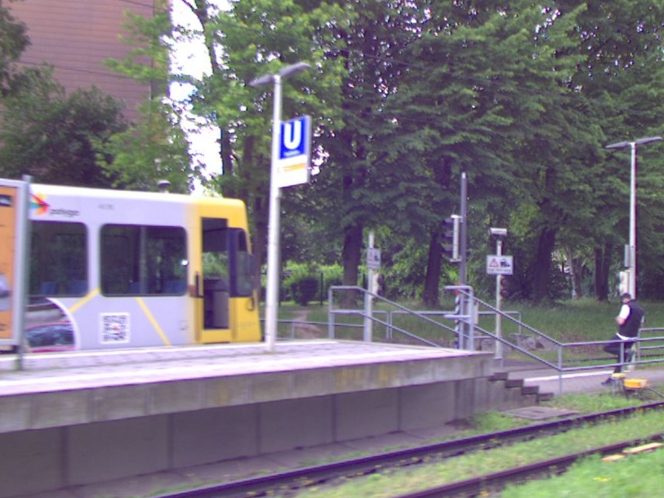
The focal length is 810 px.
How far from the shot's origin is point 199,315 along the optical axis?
541 inches

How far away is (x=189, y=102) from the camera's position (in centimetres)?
2147

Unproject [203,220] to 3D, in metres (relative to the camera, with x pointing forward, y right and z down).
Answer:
(15.27, -2.39, -0.52)

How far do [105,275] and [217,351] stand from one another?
265cm

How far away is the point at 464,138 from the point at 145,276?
37.3 feet

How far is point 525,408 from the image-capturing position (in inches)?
491

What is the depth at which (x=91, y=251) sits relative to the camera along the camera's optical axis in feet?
41.5

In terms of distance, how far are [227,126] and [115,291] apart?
26.0 ft

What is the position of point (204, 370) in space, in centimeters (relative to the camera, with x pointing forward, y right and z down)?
(880, -138, 127)

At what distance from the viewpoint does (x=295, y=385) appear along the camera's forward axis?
9.40 meters

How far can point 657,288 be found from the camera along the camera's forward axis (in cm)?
4470

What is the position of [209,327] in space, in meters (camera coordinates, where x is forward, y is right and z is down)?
(13.84, -2.08, 1.30)

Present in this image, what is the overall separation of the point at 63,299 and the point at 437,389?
5.82m

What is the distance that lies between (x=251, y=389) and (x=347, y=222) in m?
15.0

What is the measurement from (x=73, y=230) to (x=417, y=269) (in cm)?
1748

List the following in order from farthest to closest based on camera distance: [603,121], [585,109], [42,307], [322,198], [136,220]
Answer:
[585,109], [322,198], [603,121], [136,220], [42,307]

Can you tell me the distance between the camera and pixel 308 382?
9538mm

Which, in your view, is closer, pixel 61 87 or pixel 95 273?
pixel 95 273

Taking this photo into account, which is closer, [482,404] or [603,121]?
[482,404]

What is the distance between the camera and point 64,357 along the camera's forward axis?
1070cm

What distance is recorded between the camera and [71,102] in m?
29.8

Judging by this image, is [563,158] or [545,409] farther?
[563,158]

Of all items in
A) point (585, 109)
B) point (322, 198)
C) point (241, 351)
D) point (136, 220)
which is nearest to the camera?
point (241, 351)
